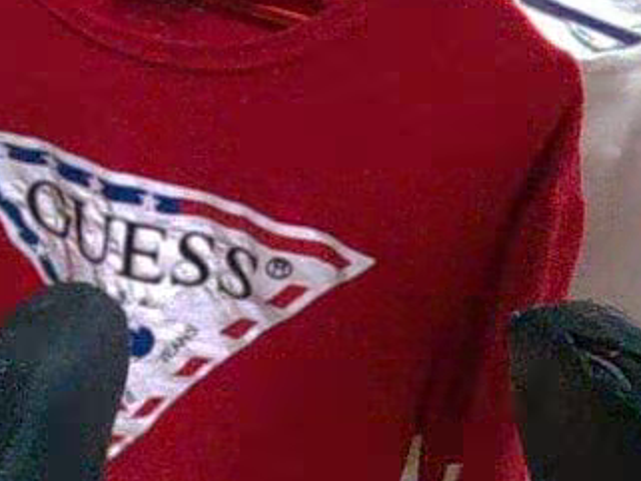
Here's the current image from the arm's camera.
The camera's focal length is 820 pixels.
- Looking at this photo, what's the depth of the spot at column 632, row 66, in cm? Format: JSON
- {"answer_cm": 47.3}
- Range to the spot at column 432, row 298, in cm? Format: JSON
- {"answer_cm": 41.6}
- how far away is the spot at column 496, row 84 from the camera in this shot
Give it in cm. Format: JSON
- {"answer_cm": 34.7}
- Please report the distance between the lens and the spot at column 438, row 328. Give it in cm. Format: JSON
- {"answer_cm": 42.7}
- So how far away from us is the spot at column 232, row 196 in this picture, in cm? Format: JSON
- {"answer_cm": 39.9}
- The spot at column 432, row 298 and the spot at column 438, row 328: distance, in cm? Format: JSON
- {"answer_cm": 2.0}
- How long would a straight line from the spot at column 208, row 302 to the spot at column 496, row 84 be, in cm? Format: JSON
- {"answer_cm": 19.5}
